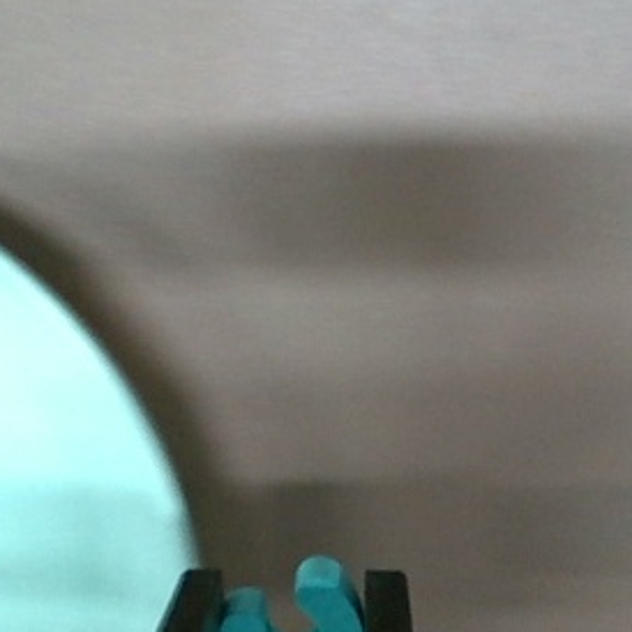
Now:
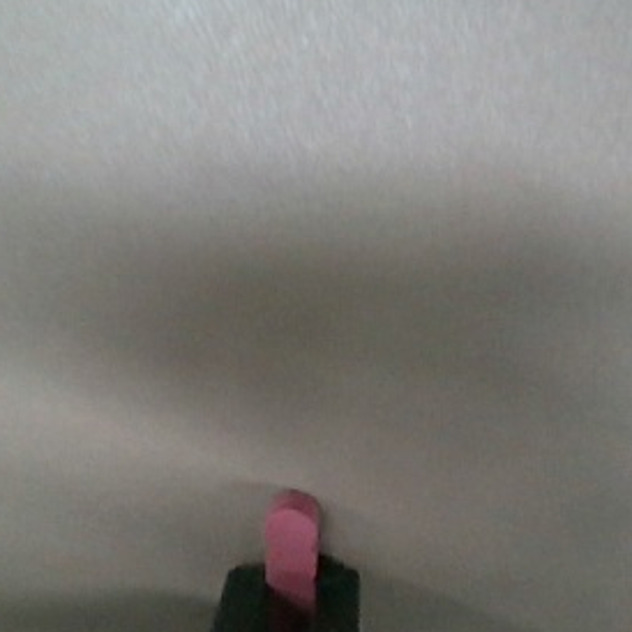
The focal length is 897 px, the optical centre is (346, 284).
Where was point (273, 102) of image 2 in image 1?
out of view
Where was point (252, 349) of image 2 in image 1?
out of view
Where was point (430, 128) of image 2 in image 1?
out of view
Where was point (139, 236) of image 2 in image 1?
out of view
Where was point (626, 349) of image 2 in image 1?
out of view
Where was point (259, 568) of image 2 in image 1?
on the gripper
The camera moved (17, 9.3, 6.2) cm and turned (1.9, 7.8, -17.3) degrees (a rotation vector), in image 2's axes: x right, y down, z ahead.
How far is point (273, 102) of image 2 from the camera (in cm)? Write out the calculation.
Same point in image 1: out of view, so can't triangulate
Depth by eye ≈ 14.4 cm
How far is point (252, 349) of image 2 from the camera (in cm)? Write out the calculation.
Same point in image 1: out of view, so can't triangulate
Depth by eye ≈ 15.1 cm
